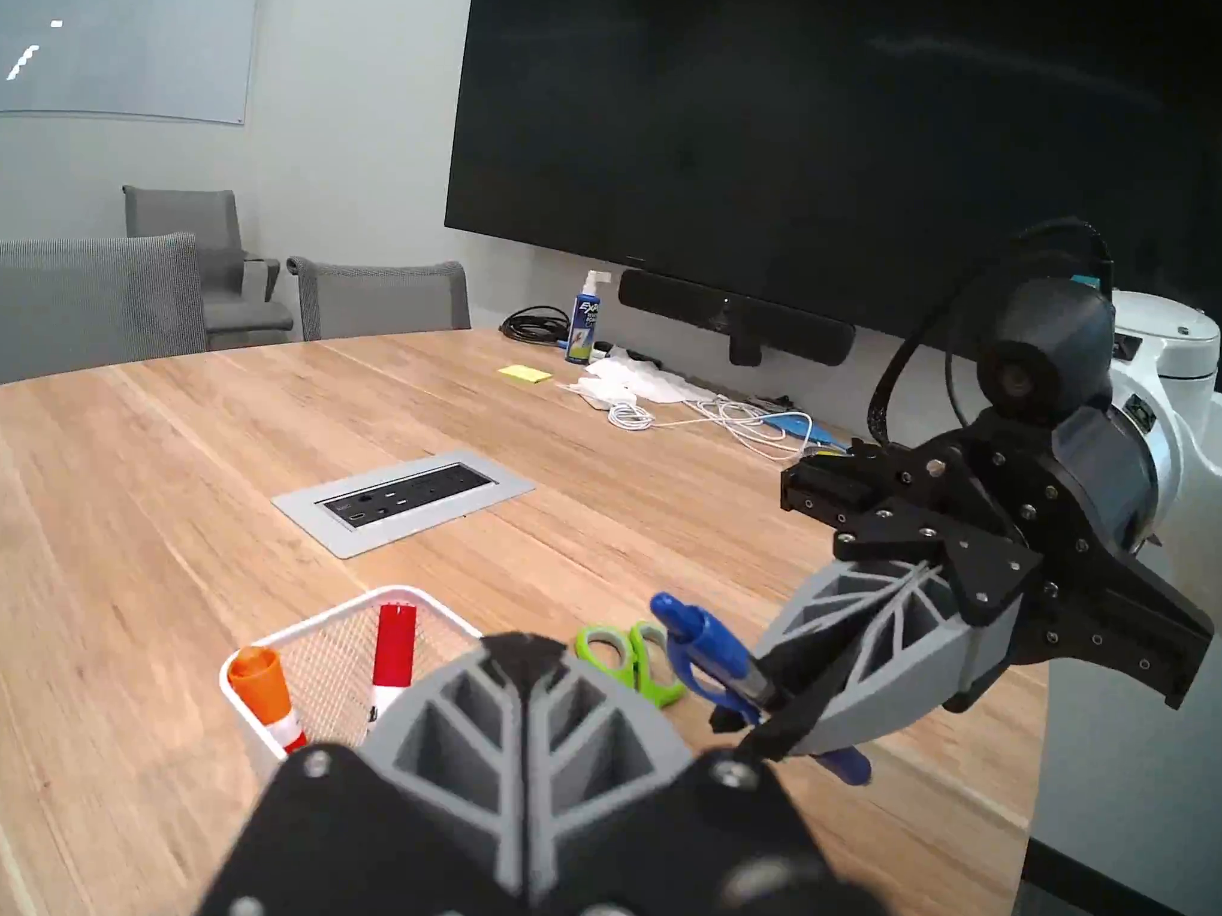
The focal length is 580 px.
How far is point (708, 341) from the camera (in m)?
1.232
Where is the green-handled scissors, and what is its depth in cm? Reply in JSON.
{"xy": [639, 647], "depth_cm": 40.7}
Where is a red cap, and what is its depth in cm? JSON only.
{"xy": [400, 618], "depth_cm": 25.6}
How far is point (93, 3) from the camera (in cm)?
156.1
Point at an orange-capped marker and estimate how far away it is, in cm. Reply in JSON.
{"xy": [256, 676], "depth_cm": 20.0}
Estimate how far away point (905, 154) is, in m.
0.810
